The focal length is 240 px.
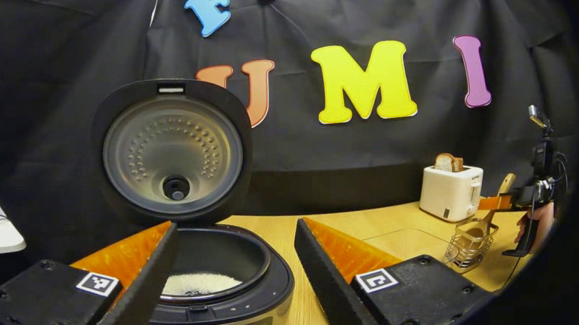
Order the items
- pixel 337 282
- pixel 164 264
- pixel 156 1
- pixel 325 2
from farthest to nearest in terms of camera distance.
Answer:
pixel 156 1
pixel 325 2
pixel 164 264
pixel 337 282

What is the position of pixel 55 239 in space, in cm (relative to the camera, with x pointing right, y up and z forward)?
(-84.5, -41.1, 52.4)

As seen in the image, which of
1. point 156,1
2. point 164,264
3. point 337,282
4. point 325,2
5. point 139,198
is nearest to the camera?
point 337,282

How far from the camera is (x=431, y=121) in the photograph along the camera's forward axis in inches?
25.73

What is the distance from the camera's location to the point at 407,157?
0.697 metres

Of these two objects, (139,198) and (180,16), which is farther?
(180,16)

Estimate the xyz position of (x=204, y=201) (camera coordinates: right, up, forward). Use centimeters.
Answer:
(-12.4, -7.1, 33.7)

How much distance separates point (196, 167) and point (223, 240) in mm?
126

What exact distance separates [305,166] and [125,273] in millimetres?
703

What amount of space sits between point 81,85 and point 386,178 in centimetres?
115.9

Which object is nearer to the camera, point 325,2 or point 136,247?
point 136,247

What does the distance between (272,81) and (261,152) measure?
0.919ft

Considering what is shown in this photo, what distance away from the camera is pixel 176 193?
0.303 meters

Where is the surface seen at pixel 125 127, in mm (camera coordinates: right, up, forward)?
(-198, 42, 233)

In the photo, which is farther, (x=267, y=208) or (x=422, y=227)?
(x=267, y=208)

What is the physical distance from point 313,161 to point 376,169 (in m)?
0.211

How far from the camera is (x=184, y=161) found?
11.83 inches

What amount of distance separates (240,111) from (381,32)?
65.7cm

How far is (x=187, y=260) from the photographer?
0.313 metres

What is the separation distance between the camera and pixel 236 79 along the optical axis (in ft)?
2.578

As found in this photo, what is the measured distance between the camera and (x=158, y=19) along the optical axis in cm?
79.4

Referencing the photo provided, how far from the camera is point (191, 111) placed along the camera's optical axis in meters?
0.260

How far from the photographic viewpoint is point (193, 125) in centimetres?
27.5
